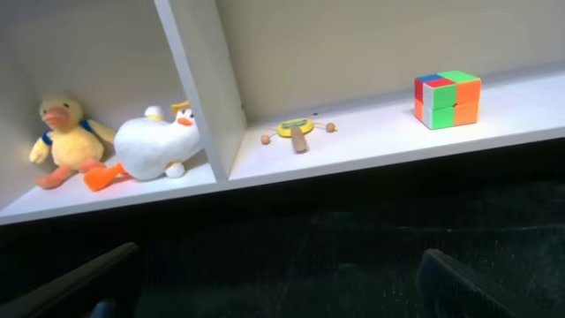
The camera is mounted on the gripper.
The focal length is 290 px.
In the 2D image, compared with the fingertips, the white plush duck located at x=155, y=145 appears higher.
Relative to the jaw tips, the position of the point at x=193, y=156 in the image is higher.
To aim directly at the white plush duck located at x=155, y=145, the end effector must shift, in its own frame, down.
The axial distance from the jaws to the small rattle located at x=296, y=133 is 271 mm.
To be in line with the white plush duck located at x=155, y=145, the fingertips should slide 148 mm left.
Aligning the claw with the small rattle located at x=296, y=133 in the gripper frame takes 14 mm right and 71 mm down.
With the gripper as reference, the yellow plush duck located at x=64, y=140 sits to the left.
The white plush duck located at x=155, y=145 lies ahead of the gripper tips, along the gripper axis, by 224 mm.
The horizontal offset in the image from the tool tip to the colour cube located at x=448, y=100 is 174 mm right.
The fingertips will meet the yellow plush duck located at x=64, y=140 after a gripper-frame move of 317 mm left, 96 mm down and 299 mm forward.
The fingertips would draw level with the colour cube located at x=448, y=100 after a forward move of 233 mm.
